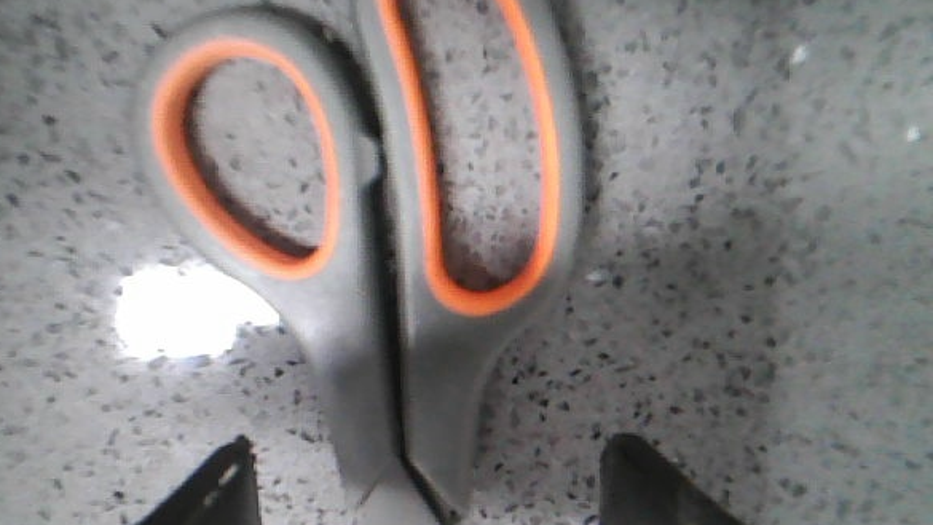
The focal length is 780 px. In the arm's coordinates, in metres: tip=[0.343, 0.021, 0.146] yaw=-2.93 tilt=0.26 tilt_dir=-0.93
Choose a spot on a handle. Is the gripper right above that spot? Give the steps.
Handle: pixel (456, 327)
Going straight down, the gripper lands at: (448, 437)
Gap right in the picture ~ 0.002 m
Gap up in the picture ~ 0.021 m
Picture right, in the arm's axes = (cos(yaw), sin(yaw)) = (cos(-2.93), sin(-2.93)) = (-0.978, -0.210)
Picture up, in the arm's axes = (-sin(yaw), cos(yaw)) = (0.210, -0.978)
Move = gap right * picture right + gap up * picture up = 0.002 * (-0.978, -0.210) + 0.021 * (0.210, -0.978) = (0.002, -0.021) m
New position = tip + move = (0.343, 0.021) + (0.002, -0.021) = (0.345, 0.000) m
Length of the move = sqrt(0.002**2 + (-0.021)**2) = 0.021 m
Lined up (within 0.02 m)? 0.021 >= 0.02, so no
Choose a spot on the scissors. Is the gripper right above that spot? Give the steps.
Scissors: pixel (399, 399)
Going straight down, the gripper lands at: (448, 437)
Gap right in the picture ~ -0.009 m
Gap up in the picture ~ 0.007 m
Picture right, in the arm's axes = (cos(yaw), sin(yaw)) = (cos(-2.93), sin(-2.93)) = (-0.978, -0.210)
Picture up, in the arm's axes = (-sin(yaw), cos(yaw)) = (0.210, -0.978)
Move = gap right * picture right + gap up * picture up = -0.009 * (-0.978, -0.210) + 0.007 * (0.210, -0.978) = (0.010, -0.005) m
New position = tip + move = (0.343, 0.021) + (0.010, -0.005) = (0.353, 0.016) m
Length of the move = sqrt(0.010**2 + (-0.005)**2) = 0.011 m
Lined up (within 0.02 m)? 0.011 < 0.02, so yes
